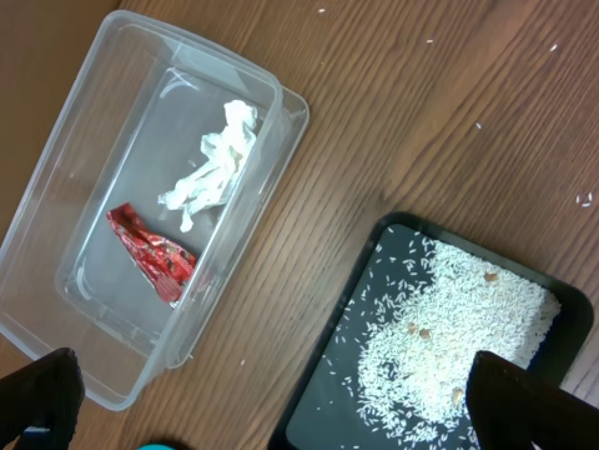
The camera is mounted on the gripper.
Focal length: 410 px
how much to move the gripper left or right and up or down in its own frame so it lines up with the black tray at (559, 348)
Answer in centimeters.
Go 24.8cm to the right and 17.1cm down.
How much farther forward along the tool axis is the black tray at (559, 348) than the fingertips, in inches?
Around 7.9in to go.
